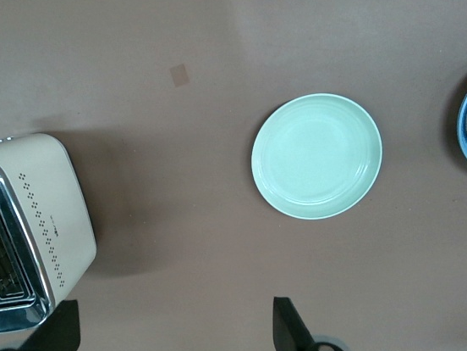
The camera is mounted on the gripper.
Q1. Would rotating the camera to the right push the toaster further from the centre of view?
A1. Yes

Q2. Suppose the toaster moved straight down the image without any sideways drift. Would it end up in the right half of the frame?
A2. No

